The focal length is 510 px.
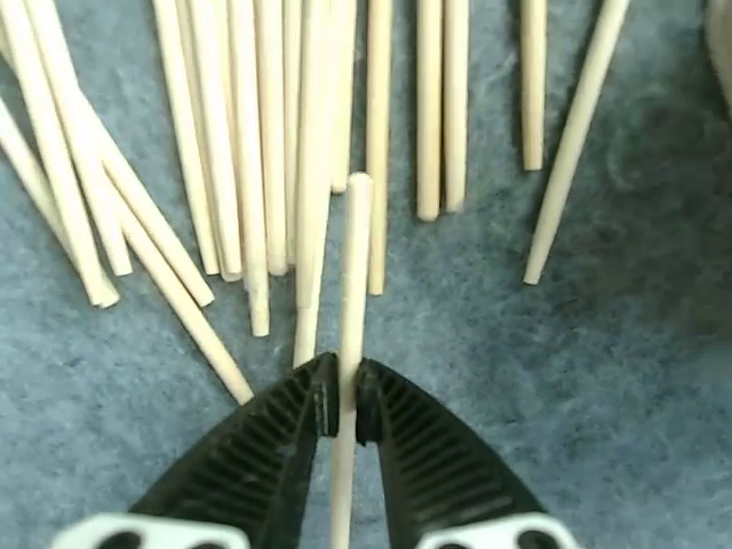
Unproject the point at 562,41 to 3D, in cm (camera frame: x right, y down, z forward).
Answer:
(4.7, -6.0, 13.2)

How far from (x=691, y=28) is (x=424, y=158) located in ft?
0.25

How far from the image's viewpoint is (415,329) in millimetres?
151

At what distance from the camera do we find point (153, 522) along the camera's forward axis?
0.07 metres

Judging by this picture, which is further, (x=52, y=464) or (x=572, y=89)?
(x=52, y=464)

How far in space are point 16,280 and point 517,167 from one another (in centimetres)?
14.2

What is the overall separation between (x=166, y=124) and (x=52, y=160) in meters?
0.03

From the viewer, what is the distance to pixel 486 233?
144 millimetres

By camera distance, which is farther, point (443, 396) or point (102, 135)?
point (443, 396)

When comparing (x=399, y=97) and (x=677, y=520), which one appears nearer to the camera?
(x=399, y=97)

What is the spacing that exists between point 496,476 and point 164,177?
4.34 inches

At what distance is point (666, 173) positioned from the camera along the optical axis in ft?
0.46

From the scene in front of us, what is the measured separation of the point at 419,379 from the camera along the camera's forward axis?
0.15 m

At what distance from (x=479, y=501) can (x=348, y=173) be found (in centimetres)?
8.8

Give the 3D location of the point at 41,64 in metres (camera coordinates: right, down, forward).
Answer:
(-0.079, -0.049, 0.120)

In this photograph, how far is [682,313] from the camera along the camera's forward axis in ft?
0.50

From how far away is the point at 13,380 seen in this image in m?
0.15

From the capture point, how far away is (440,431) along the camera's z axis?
0.10 m

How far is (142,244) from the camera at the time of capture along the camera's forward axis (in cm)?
13.8

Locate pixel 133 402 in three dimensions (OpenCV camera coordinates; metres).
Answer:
(-0.073, 0.038, 0.154)

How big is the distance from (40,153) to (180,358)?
66 millimetres
